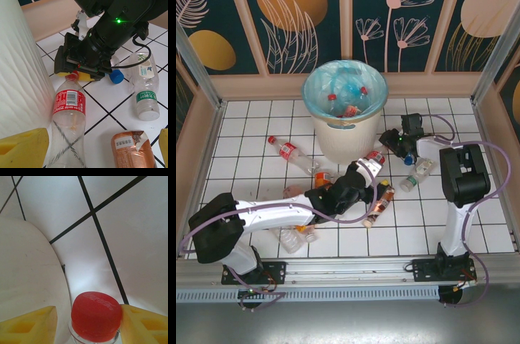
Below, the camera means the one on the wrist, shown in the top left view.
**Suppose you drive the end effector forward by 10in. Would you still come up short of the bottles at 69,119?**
no

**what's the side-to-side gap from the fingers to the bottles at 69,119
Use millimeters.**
left 58mm

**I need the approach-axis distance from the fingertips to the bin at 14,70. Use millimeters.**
93mm

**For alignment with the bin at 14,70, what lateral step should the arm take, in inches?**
left 4.4in

